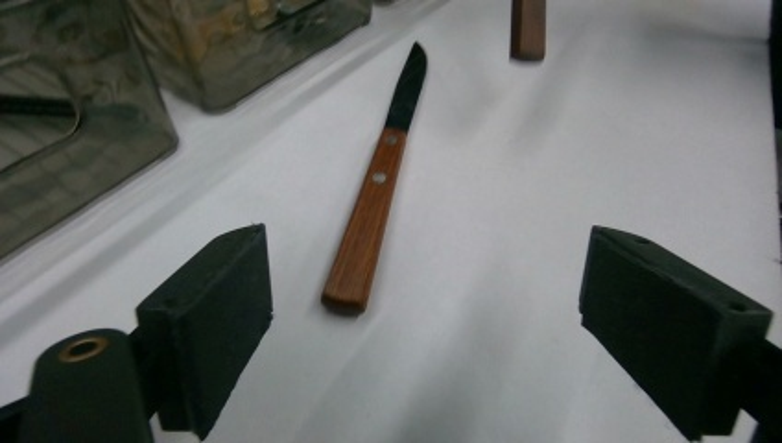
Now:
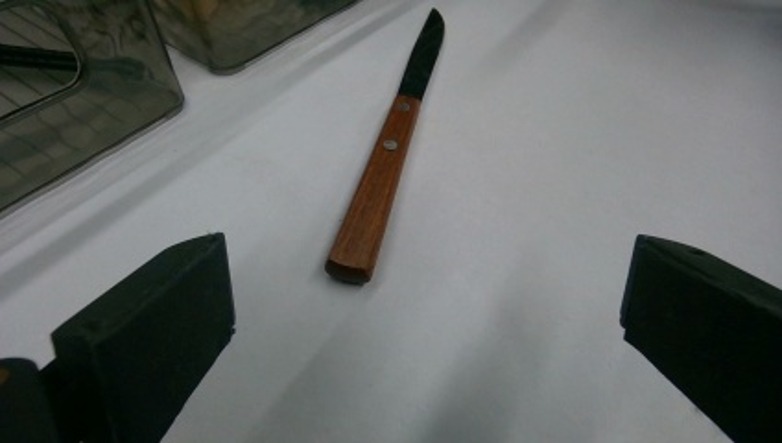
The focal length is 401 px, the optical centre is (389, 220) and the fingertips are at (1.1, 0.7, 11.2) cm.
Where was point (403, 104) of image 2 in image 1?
[390, 137]
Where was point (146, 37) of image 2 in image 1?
[141, 83]
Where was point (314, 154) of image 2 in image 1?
[306, 189]
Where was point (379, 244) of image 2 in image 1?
[371, 276]
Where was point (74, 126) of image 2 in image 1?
[73, 171]
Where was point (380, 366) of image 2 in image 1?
[377, 395]
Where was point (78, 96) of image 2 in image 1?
[78, 144]
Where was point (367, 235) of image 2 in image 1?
[360, 268]
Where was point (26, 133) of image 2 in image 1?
[27, 181]
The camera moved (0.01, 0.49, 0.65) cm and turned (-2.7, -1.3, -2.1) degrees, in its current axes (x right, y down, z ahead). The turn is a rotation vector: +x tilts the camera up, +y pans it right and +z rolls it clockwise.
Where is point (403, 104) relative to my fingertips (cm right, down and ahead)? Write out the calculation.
Match in image 1: (390, 137)
Lens distortion: small, but there's too little parallax to triangulate reliably
Estimated depth: about 18.5 cm
Right of the camera = (x - centre x) * depth / focal length = (403 - 389) * 18.5 / 401 = 0.6 cm
Down from the camera = (y - centre y) * depth / focal length = (104 - 220) * 18.5 / 401 = -5.4 cm
Offset = (right, down, depth) - fingertips = (0.6, -5.4, 18.5) - (1.1, 0.7, 11.2) = (-0.5, -6.1, 7.3) cm
Would closing now pinch that exact spot? no
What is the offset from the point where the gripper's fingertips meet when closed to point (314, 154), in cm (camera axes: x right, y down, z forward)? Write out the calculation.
Match in image 1: (306, 189)
Lens distortion: small, but there's too little parallax to triangulate reliably
Estimated depth: about 17.4 cm
Right of the camera = (x - centre x) * depth / focal length = (314 - 389) * 17.4 / 401 = -3.3 cm
Down from the camera = (y - centre y) * depth / focal length = (154 - 220) * 17.4 / 401 = -2.9 cm
Offset = (right, down, depth) - fingertips = (-3.3, -2.9, 17.4) - (1.1, 0.7, 11.2) = (-4.4, -3.6, 6.2) cm
Would closing now pinch that exact spot? no
